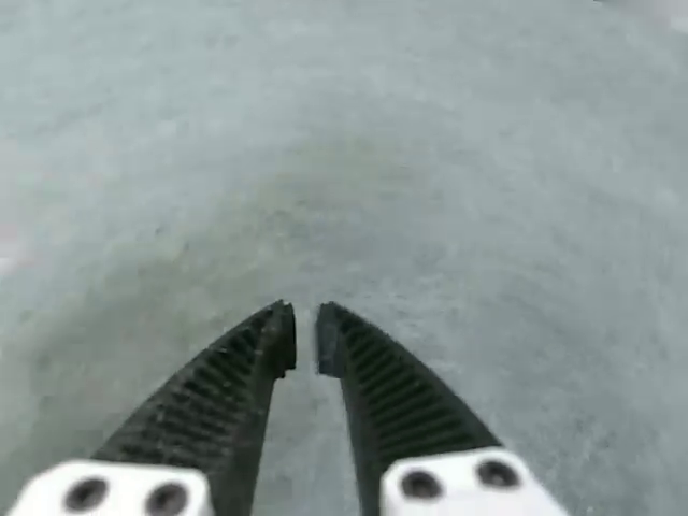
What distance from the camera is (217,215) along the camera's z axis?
0.289 meters

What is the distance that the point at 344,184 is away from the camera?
1.000 ft

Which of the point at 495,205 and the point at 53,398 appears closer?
the point at 53,398

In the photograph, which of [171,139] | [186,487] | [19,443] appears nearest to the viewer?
[186,487]

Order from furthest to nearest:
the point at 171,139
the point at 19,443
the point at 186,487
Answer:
the point at 171,139 > the point at 19,443 > the point at 186,487

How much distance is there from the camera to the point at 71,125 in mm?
291

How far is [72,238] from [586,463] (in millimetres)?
319

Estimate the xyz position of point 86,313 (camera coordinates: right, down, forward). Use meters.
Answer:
(-0.136, 0.032, 0.264)

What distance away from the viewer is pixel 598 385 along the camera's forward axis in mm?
295

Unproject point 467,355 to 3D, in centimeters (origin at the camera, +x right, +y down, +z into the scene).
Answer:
(7.6, 6.0, 28.8)

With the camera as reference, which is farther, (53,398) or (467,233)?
(467,233)

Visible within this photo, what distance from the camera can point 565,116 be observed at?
34.1cm

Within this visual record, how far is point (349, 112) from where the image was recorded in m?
0.319

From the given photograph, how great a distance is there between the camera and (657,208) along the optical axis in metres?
0.333

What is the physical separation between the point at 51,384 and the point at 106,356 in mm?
30

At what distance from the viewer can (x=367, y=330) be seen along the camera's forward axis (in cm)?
12.3

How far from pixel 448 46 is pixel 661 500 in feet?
1.037

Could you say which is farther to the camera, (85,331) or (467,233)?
(467,233)

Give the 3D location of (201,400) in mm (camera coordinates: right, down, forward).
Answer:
(-27, 29, 96)

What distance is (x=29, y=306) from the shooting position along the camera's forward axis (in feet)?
0.858

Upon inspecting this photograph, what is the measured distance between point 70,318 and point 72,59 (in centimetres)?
16.1

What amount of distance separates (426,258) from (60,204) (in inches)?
8.44

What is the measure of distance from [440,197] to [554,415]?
146 mm
